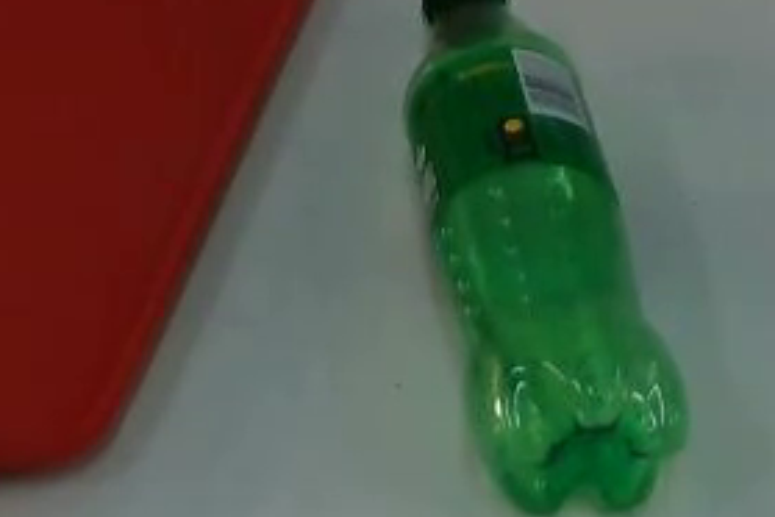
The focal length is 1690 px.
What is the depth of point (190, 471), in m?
0.510
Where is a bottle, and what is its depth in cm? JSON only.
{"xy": [576, 387], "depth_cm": 46.5}
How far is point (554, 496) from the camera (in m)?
0.484
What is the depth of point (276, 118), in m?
0.617
